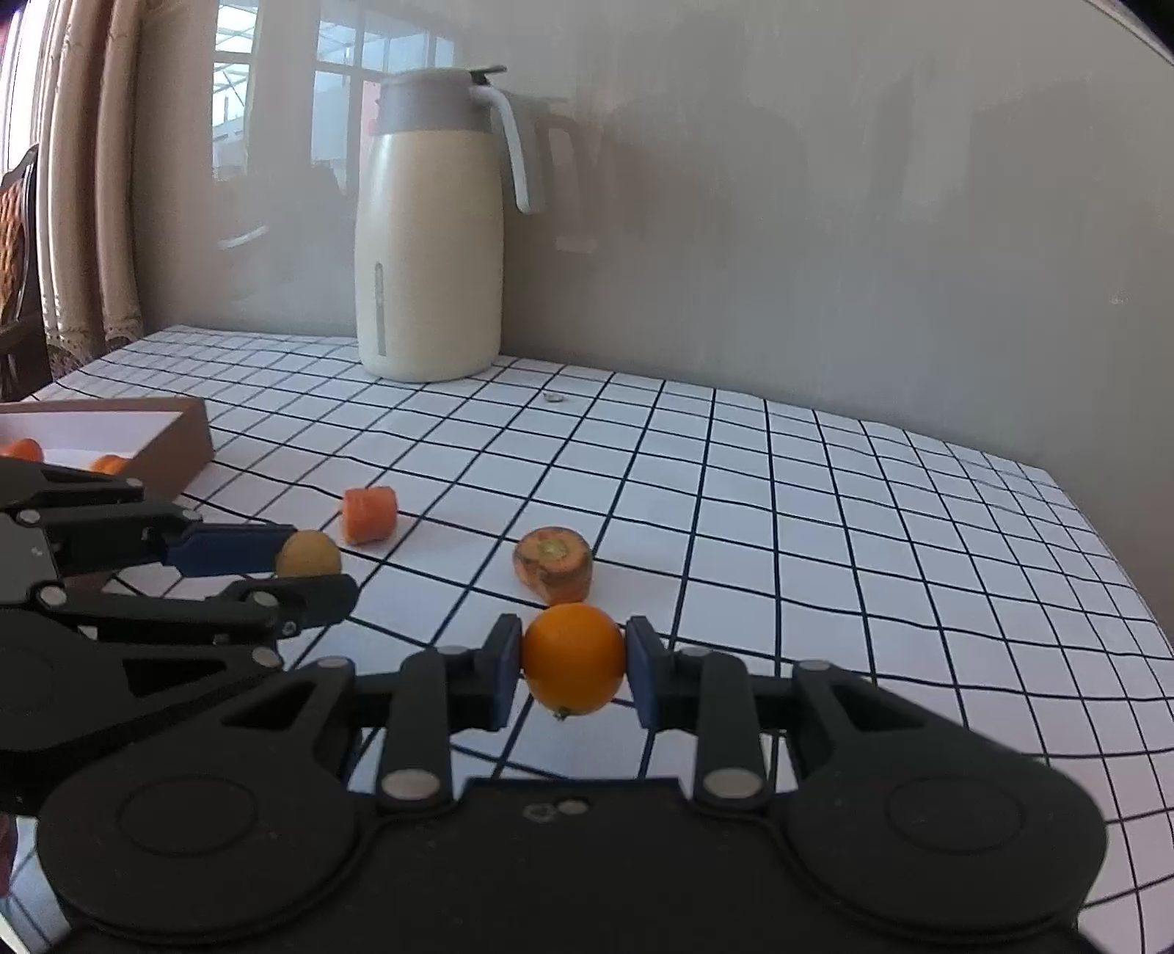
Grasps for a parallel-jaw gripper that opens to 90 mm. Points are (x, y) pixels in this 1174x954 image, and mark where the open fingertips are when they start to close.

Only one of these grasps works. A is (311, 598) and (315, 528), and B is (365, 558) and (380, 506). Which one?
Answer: B

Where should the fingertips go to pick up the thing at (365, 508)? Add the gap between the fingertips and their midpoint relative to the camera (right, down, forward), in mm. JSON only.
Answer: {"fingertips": [[319, 565], [422, 500]], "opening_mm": 70, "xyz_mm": [-101, 15, 263]}

